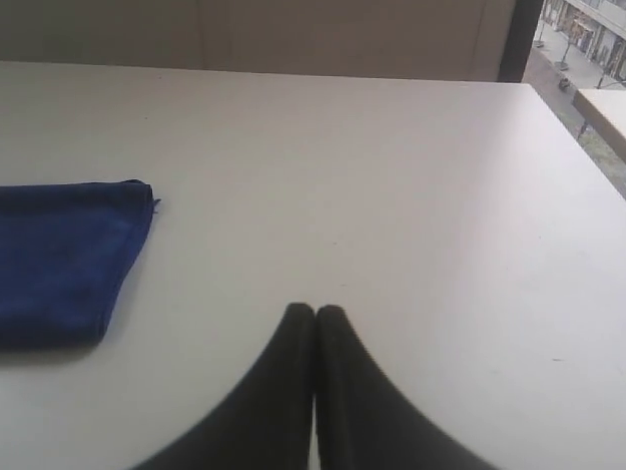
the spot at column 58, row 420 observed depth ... 277 mm
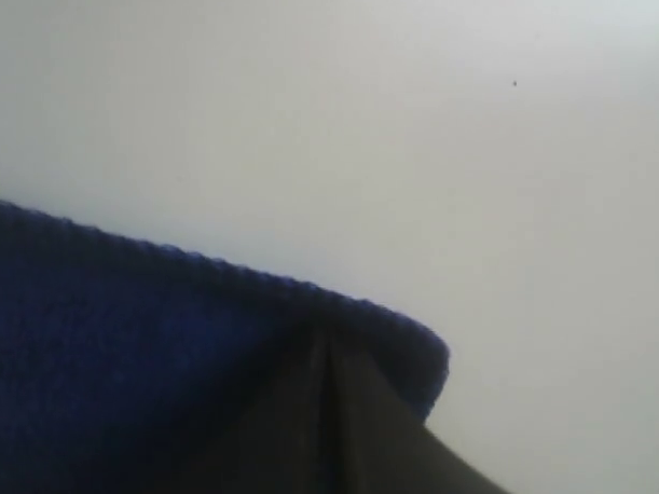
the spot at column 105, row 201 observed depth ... 105 mm
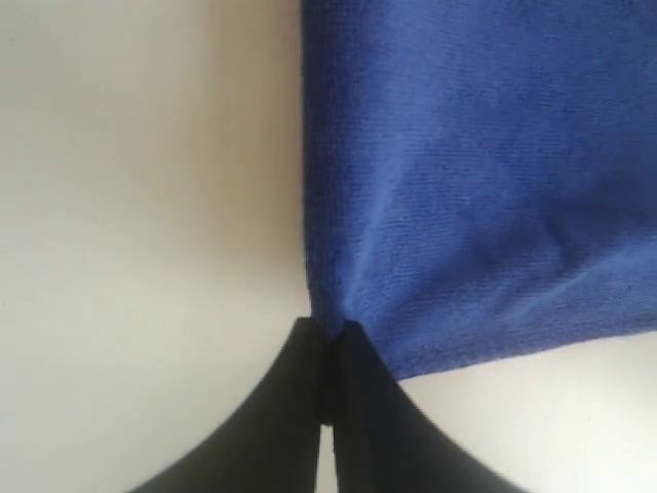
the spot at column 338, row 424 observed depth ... 93 mm
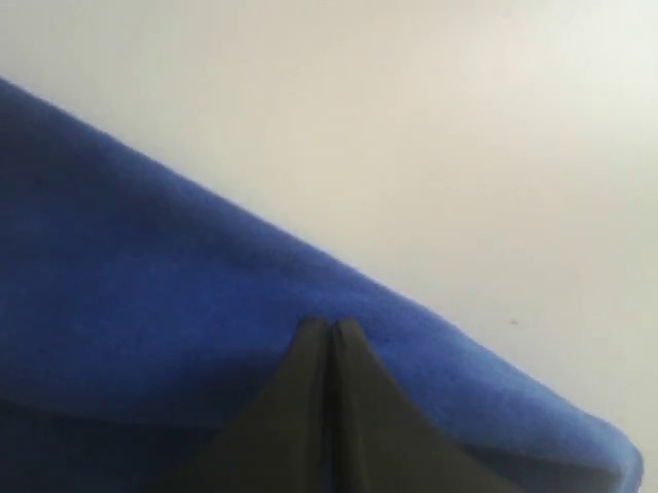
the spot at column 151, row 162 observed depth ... 141 mm
